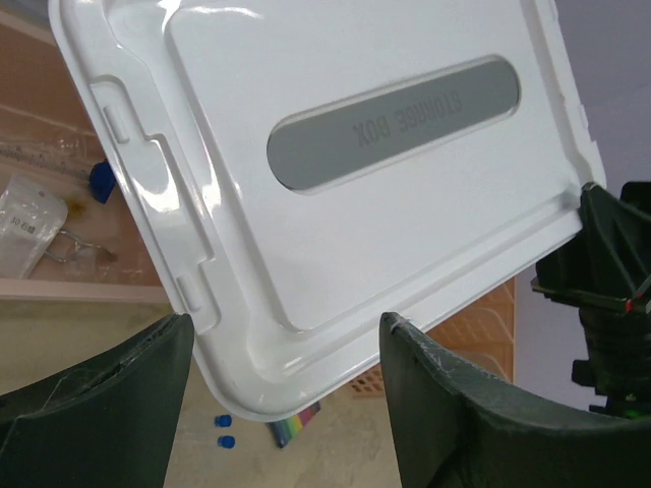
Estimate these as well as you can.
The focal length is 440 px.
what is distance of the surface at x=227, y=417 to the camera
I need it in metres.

About 0.541 metres from the camera.

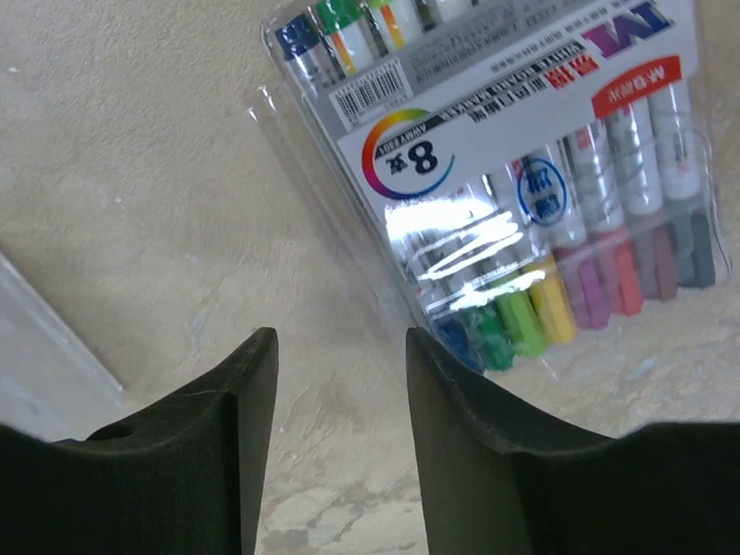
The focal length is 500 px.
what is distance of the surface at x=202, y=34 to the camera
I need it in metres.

About 0.126 metres from the camera.

